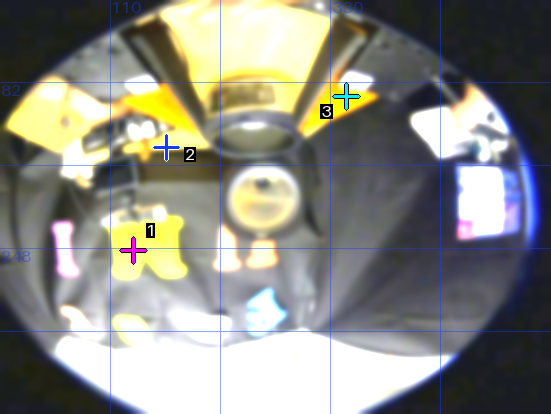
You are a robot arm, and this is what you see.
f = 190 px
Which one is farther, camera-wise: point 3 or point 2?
point 2
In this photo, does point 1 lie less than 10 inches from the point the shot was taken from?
no
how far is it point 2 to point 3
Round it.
30 inches
